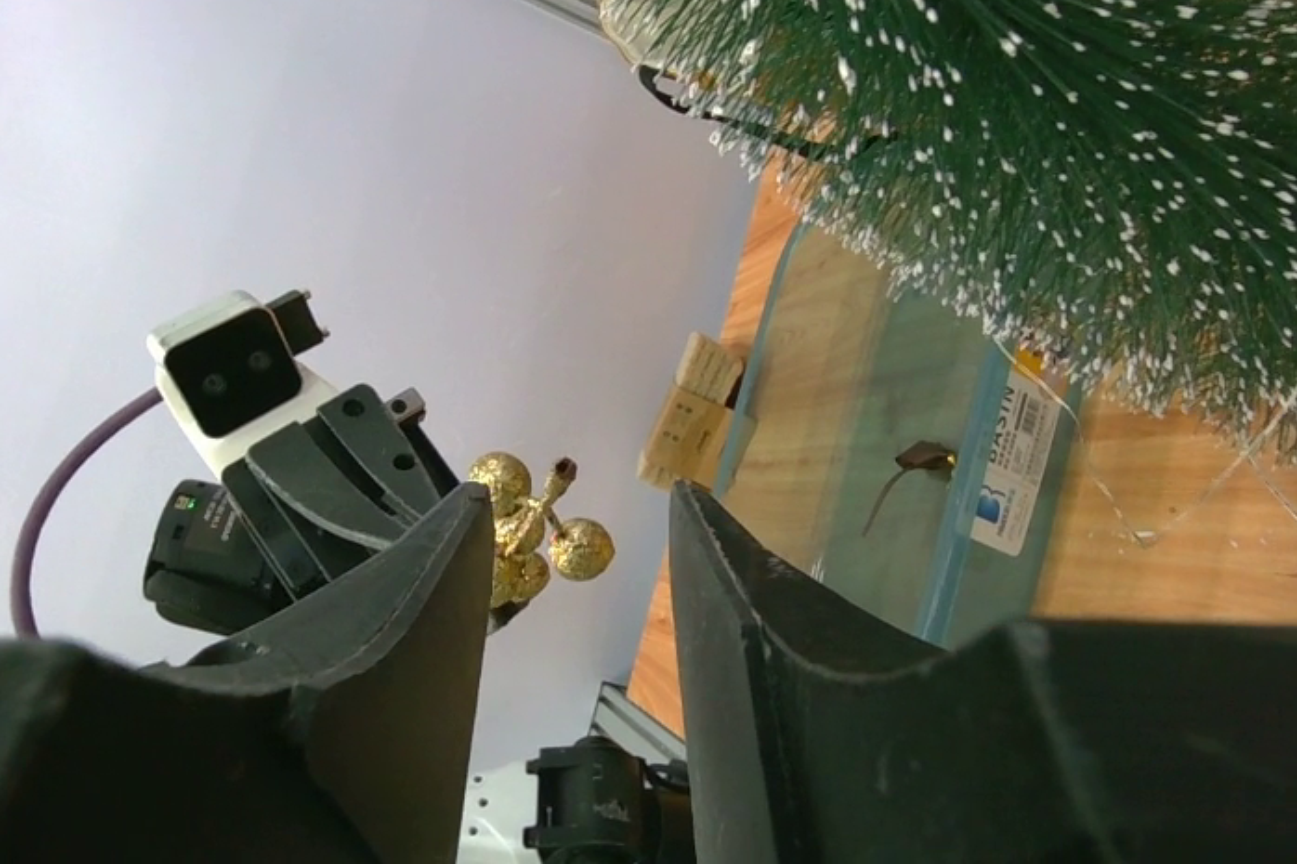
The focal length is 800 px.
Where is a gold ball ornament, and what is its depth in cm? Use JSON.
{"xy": [578, 547], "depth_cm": 17.0}
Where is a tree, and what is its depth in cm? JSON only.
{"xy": [1093, 130], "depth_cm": 12.1}
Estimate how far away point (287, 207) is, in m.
0.823
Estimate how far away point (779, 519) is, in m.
0.660
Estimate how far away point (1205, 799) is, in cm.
3.0
